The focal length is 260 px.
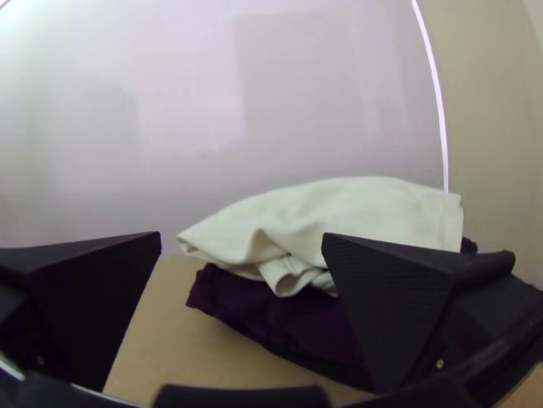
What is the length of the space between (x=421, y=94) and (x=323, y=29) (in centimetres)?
34.3

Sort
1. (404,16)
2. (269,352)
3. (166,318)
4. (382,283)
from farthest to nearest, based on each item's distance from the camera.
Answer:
(404,16) > (166,318) > (269,352) > (382,283)

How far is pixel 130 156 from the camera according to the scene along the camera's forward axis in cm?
63.5

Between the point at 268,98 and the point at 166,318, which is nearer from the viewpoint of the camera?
the point at 166,318

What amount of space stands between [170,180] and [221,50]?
0.375 metres

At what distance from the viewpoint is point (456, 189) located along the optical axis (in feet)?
2.267

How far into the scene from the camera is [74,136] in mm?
615

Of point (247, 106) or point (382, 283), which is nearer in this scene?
point (382, 283)

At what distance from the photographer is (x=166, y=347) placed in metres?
0.271

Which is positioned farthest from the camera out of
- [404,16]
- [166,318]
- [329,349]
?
[404,16]

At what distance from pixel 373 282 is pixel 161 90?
697 millimetres

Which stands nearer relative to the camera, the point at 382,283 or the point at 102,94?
the point at 382,283

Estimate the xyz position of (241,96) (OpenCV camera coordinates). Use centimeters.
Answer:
(-7.2, -27.0, 61.0)

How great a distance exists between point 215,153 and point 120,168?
0.944 ft

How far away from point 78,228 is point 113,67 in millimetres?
532

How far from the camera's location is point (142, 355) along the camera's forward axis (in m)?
0.251

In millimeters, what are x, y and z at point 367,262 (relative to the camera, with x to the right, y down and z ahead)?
(30, 19, 76)

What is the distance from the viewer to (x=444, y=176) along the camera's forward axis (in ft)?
2.235

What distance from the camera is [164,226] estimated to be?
67.7cm

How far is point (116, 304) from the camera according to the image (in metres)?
0.068

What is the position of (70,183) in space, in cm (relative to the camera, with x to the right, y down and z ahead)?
(-64.1, -4.8, 64.7)

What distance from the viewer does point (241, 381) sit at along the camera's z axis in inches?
8.72

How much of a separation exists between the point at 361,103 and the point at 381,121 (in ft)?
0.245
